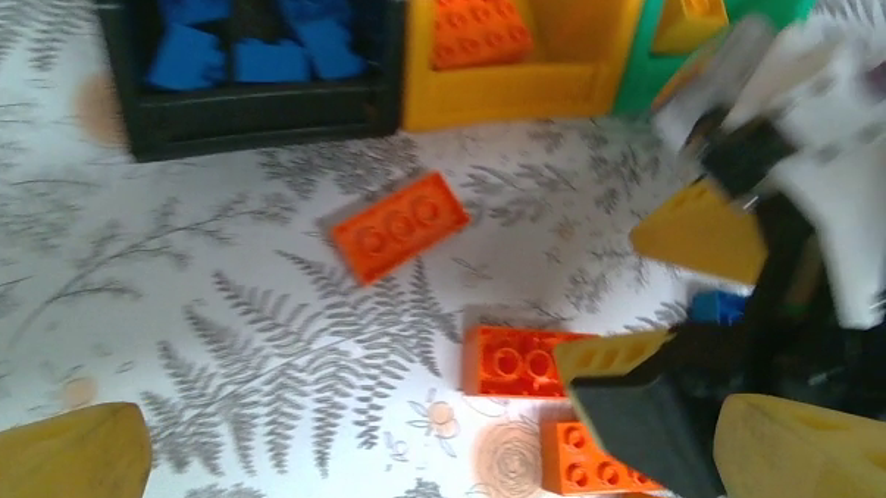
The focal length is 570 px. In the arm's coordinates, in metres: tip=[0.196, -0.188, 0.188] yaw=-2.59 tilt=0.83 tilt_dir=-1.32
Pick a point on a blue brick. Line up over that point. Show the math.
Blue brick: pixel (191, 60)
Going straight down, the gripper lands at: (311, 418)
Gap right in the picture ≈ -0.063 m
Gap up in the picture ≈ 0.149 m
Picture right, in the arm's axes = (cos(yaw), sin(yaw)) = (cos(-2.59), sin(-2.59)) = (-0.852, -0.524)
Picture up, in the arm's axes = (-sin(yaw), cos(yaw)) = (0.524, -0.852)
Move = gap right × picture right + gap up × picture up = -0.063 × (-0.852, -0.524) + 0.149 × (0.524, -0.852) = (0.132, -0.094) m
Target = tip + move = (0.196, -0.188) + (0.132, -0.094) = (0.328, -0.282) m
Distance to move = √(0.132² + (-0.094)²) = 0.162 m
Lined up to begin with (within 0.02 m)? 0.162 ≥ 0.02, so no
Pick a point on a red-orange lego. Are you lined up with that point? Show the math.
Red-orange lego: pixel (410, 221)
Going straight down, the gripper lands at: (311, 418)
Gap right in the picture ≈ 0.042 m
Gap up in the picture ≈ 0.091 m
Picture right, in the arm's axes = (cos(yaw), sin(yaw)) = (cos(-2.59), sin(-2.59)) = (-0.852, -0.524)
Picture up, in the arm's axes = (-sin(yaw), cos(yaw)) = (0.524, -0.852)
Move = gap right × picture right + gap up × picture up = 0.042 × (-0.852, -0.524) + 0.091 × (0.524, -0.852) = (0.012, -0.100) m
Target = tip + move = (0.196, -0.188) + (0.012, -0.100) = (0.208, -0.288) m
Distance to move = √(0.012² + (-0.100)²) = 0.101 m
Lined up (within 0.02 m)? 0.101 ≥ 0.02, so no
